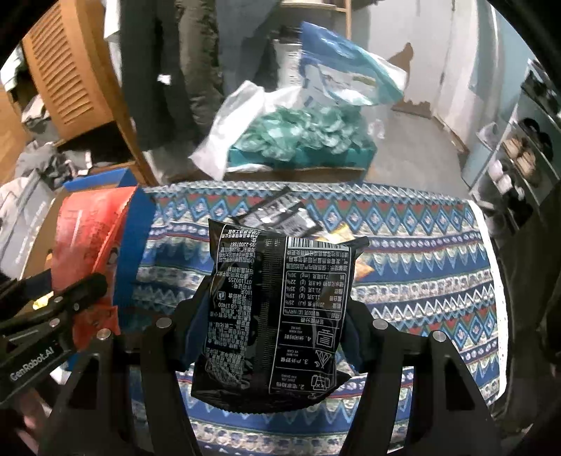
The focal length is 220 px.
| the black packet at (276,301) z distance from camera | 9.2 centimeters |
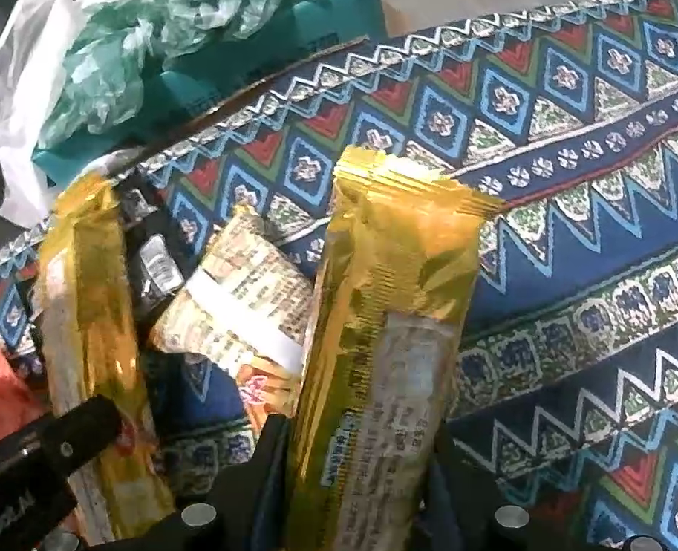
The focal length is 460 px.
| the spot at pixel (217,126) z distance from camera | 24.5 centimeters |
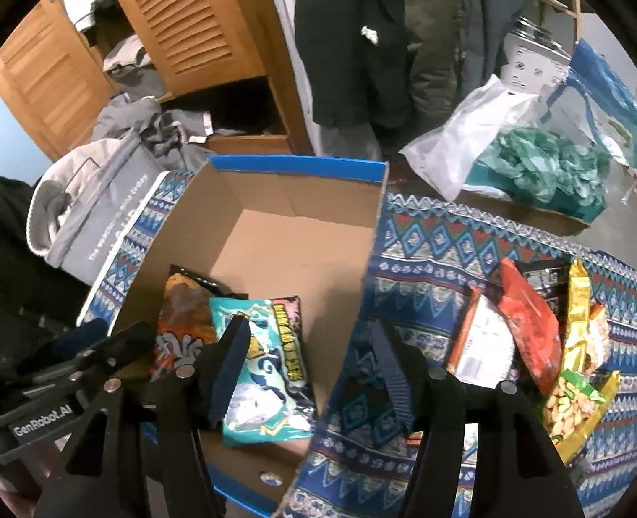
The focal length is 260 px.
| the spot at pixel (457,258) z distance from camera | 26.3 centimeters |
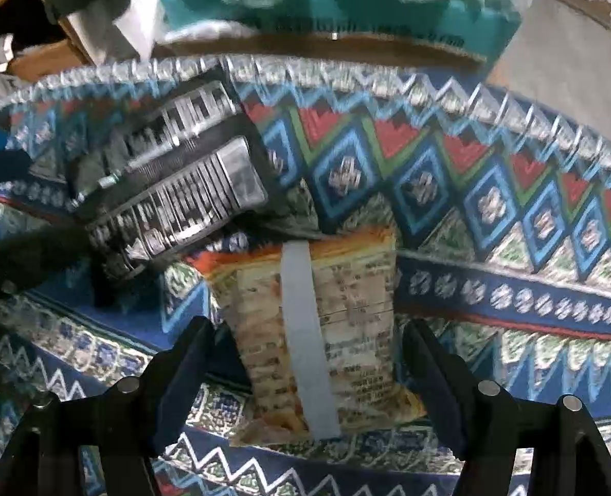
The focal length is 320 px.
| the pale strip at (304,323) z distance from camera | 9.4 centimeters |
